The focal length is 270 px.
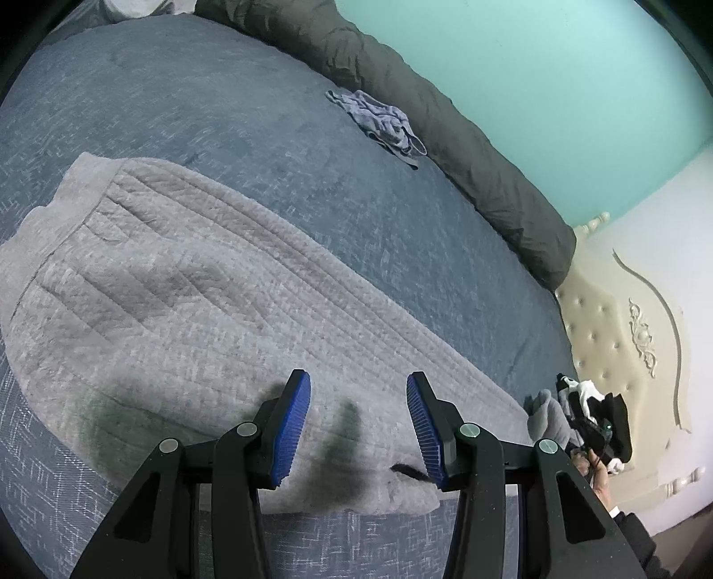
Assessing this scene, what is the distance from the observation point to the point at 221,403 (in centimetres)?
12.0

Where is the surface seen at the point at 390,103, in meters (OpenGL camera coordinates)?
(0.094, 0.548, -0.616)

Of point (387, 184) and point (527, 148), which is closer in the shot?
point (387, 184)

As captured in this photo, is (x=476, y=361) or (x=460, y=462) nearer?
(x=460, y=462)

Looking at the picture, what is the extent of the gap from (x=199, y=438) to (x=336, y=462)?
8.4 centimetres

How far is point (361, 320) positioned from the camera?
9.47 inches

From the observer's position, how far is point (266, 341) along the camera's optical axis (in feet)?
0.545

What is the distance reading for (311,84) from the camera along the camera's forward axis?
501mm

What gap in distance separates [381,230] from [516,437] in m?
0.417

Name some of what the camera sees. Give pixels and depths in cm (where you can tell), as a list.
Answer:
- cream tufted headboard (624, 321)
- dark grey rolled duvet (427, 116): 65.6 cm
- grey quilted garment (187, 303): 13.5 cm
- small crumpled blue-grey garment (383, 122): 52.9 cm

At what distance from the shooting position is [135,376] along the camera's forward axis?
0.095 metres

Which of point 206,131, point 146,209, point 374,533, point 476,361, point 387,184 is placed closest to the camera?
point 146,209

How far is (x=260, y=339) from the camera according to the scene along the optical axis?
0.162m

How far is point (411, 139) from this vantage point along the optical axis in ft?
2.012

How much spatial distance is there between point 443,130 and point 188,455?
2.970ft

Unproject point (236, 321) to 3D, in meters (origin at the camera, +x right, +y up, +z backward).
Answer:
(-0.073, -0.013, -0.156)

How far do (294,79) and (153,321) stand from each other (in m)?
0.616

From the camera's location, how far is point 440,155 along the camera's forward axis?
0.739m
